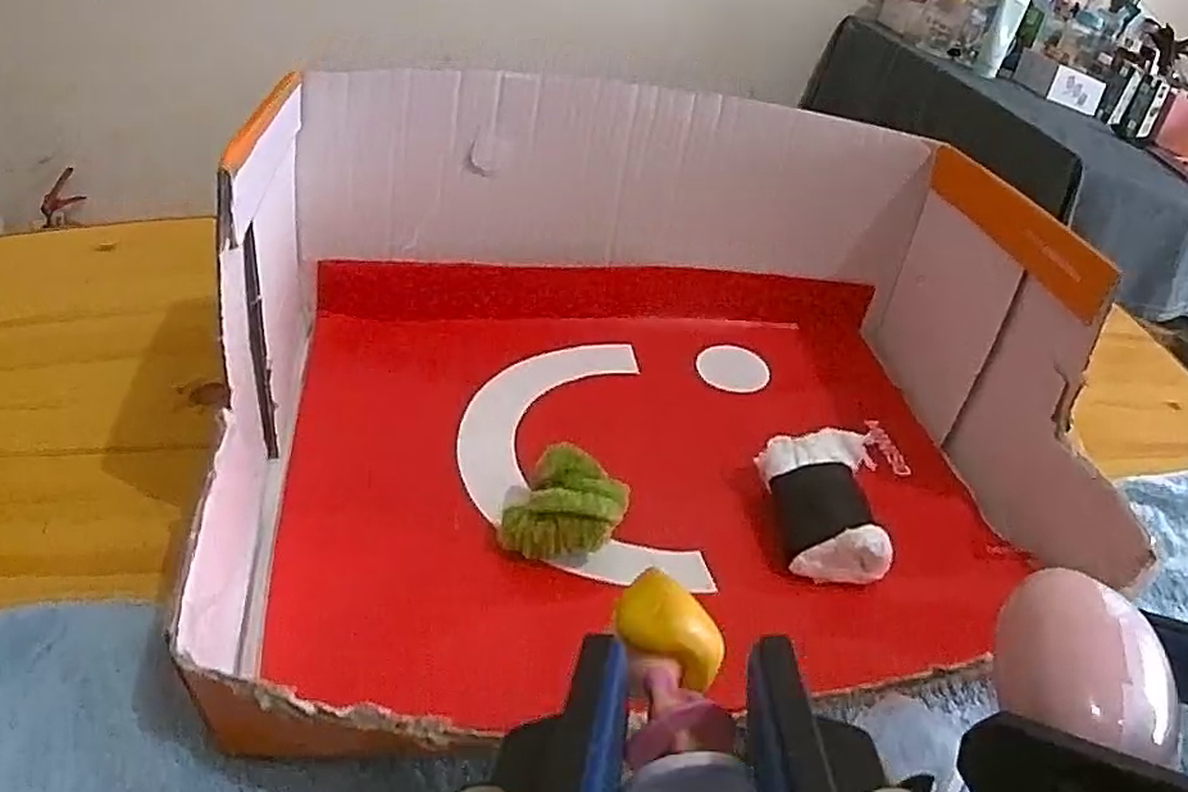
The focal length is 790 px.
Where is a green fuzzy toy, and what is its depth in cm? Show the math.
Location: (573, 504)
Edges: (533, 559), (597, 464)
Apparent size = √((597 − 533)² + (559 − 464)²) = 115 px
Actual size ≈ 3.5 cm
Distance = focal length × actual size ÷ apparent size = 790 × 3.5 ÷ 115 = 24.0 cm
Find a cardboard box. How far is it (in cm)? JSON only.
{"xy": [481, 169], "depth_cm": 29.0}
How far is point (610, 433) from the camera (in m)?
0.291
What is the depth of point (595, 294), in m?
0.336
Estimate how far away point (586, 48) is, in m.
1.196
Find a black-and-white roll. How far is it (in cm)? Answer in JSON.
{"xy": [829, 533], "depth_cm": 24.7}
